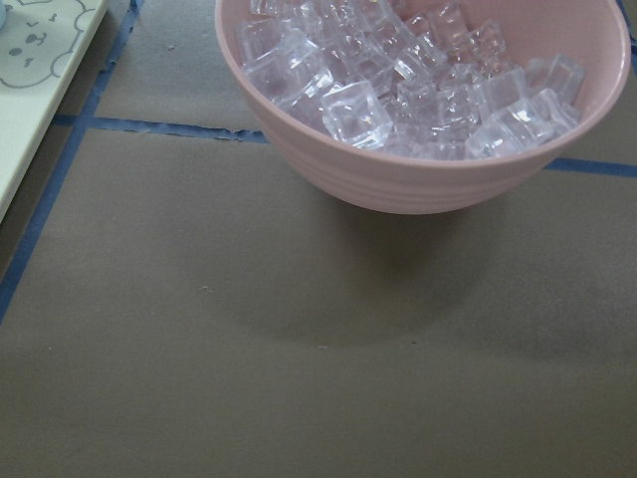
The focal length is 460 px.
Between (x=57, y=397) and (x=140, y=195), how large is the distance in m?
0.124

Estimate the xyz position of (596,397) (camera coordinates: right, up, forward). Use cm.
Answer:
(14.2, -8.0, 23.6)

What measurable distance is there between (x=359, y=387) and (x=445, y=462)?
0.052 m

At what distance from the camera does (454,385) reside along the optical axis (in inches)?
9.34

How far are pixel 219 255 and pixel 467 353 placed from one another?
0.148 m

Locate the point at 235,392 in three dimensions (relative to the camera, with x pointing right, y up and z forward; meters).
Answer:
(-0.042, -0.076, 0.233)

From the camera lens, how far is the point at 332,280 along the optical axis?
0.868 feet

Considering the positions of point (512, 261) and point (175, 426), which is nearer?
point (175, 426)

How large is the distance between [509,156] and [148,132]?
235 mm

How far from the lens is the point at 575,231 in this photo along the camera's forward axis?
283 mm

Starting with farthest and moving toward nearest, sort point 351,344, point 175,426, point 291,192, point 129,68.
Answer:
point 129,68 > point 291,192 > point 351,344 > point 175,426

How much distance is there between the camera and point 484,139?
203 mm

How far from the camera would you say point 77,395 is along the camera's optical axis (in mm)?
231

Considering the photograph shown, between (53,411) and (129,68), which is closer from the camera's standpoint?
(53,411)

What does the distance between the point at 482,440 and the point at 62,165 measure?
0.969ft

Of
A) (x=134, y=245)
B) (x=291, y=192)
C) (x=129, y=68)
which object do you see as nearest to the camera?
(x=134, y=245)

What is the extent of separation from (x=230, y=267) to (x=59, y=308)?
95 millimetres

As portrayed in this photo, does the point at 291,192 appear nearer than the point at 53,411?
No

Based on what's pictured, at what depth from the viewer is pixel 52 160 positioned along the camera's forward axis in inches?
11.86

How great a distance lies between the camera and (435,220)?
285mm

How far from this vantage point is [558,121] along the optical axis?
0.669 ft

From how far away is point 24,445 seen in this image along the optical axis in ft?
0.721

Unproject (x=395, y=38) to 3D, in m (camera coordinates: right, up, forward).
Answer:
(0.048, 0.128, 0.291)
